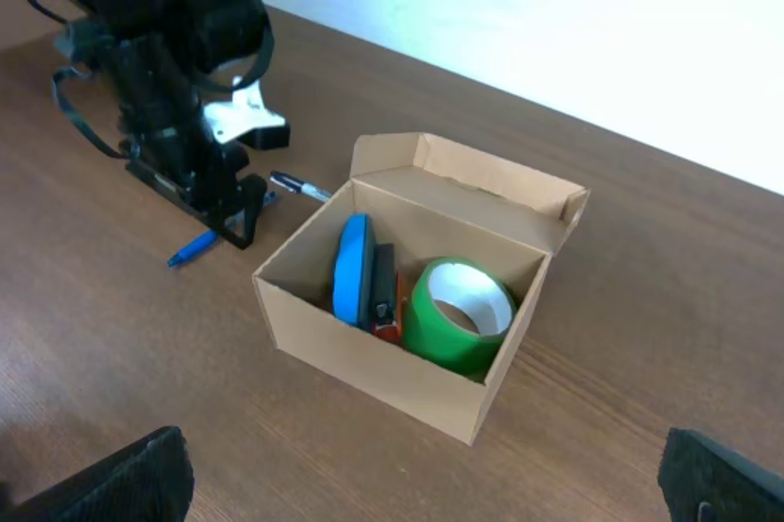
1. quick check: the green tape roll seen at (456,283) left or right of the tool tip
Right
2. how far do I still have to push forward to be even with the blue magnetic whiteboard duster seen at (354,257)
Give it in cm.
30.8 cm
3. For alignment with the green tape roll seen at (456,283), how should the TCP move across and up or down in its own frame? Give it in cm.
Right by 2.1 cm, down by 12.0 cm
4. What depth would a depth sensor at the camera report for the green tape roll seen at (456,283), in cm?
43.9 cm
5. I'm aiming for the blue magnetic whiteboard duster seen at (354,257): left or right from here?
Left
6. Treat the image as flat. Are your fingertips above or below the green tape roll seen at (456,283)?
Below
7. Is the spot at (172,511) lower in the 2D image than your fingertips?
Yes
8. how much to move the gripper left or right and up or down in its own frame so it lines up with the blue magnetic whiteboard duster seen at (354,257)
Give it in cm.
Left by 6.5 cm, down by 8.9 cm
